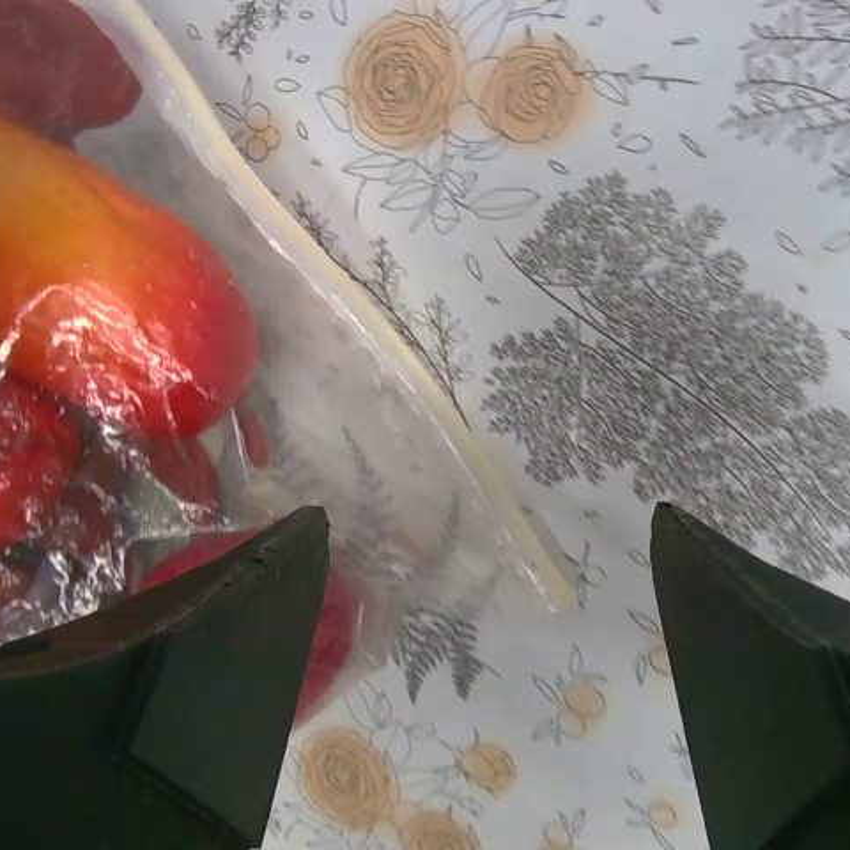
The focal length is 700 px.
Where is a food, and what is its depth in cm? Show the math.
Location: (107, 301)
Edge pixels: (10, 365), (121, 186)
Size in the image = sqrt((121 - 10)^2 + (365 - 186)^2) = 211 px
Real size ≈ 5.4 cm
Depth = focal length * real size / size in the image = 700 * 5.4 / 211 = 17.9 cm
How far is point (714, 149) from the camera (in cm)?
18.4
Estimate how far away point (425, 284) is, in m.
0.215
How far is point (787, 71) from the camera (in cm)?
17.6
